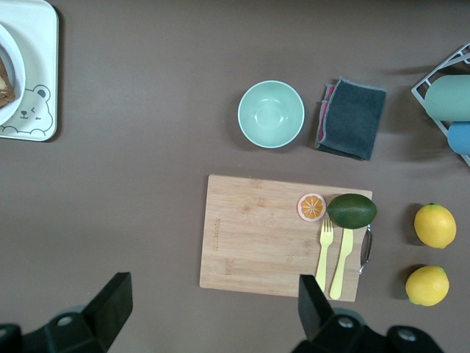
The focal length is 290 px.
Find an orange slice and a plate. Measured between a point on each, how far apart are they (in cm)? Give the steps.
Orange slice: at (311, 205), depth ≈ 56.9 cm
Plate: at (13, 59), depth ≈ 55.3 cm
Offset across the image ≈ 65.3 cm
Depth offset = 56.9 − 55.3 = 1.6 cm
Total distance = √(offset across the image² + depth offset²) = √(65.3² + 1.6²) = 65.3 cm
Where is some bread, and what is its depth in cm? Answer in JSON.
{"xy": [7, 93], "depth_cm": 53.7}
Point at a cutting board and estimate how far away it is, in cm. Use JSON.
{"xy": [258, 245], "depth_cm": 58.5}
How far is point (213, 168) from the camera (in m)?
0.582
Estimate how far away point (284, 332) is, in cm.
61.9
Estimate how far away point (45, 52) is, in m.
0.556
